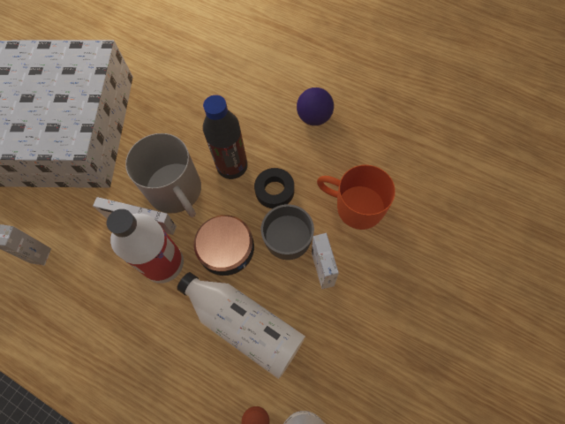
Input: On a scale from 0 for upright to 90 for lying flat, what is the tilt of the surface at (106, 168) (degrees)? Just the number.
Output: 0
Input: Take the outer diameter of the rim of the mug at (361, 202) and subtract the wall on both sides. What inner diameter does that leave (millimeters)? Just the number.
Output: 76
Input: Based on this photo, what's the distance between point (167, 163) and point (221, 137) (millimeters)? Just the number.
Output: 156
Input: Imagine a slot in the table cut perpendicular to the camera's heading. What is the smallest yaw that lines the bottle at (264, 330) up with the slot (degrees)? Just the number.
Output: 34
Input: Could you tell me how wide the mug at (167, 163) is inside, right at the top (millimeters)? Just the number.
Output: 87
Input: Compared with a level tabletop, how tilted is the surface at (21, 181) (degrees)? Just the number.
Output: 90
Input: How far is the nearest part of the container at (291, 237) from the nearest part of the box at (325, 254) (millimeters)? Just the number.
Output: 5
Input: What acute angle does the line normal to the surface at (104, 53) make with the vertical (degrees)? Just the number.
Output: 0
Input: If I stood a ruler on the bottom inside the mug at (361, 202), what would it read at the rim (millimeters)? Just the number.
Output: 62
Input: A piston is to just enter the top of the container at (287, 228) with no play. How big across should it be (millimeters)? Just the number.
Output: 70
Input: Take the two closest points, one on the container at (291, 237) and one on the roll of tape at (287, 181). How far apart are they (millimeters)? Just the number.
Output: 14
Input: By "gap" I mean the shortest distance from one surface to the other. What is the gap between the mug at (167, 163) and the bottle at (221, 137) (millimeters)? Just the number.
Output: 30
